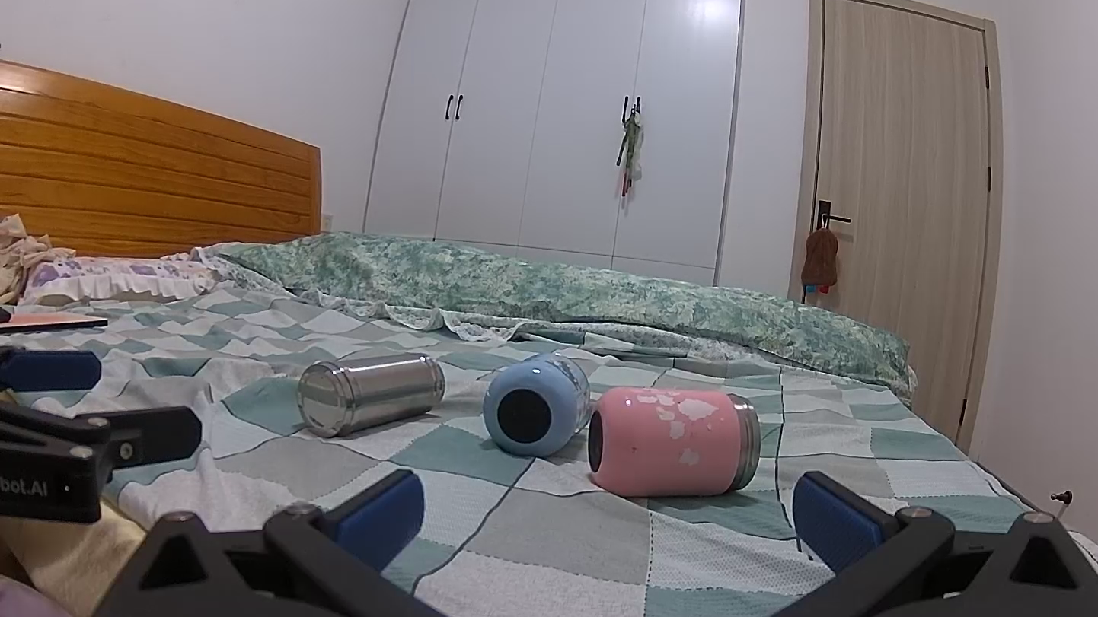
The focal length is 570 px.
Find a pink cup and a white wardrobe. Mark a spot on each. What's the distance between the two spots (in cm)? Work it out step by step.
Pink cup: pixel (653, 443), depth ≈ 38.4 cm
White wardrobe: pixel (552, 17), depth ≈ 232.1 cm
Gap across the image ≈ 160.4 cm
Depth gap = 232.1 - 38.4 = 193.7 cm
Straight-line distance = √(gap across the image² + depth gap²) = √(160.4² + 193.7²) = 251.5 cm
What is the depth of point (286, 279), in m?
1.285
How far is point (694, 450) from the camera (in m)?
0.387
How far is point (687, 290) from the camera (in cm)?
118.9
